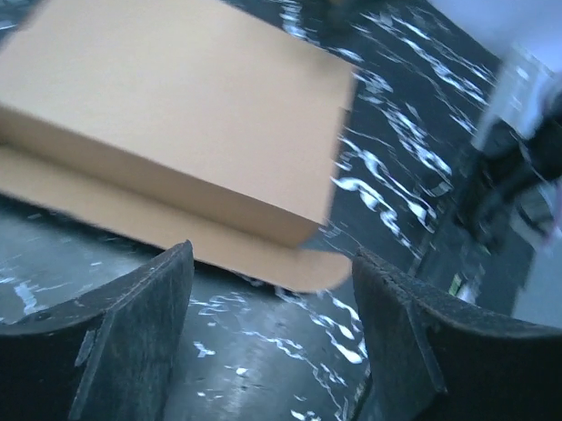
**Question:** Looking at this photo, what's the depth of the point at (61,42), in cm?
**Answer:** Approx. 25.7 cm.

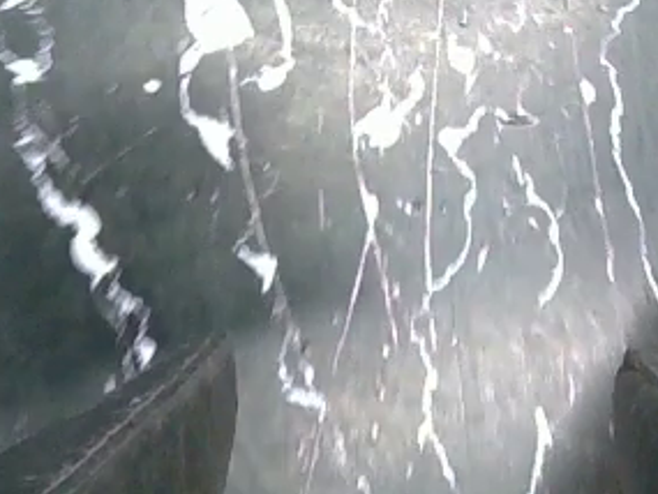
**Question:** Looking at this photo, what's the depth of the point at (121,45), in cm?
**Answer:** Approx. 21.9 cm.

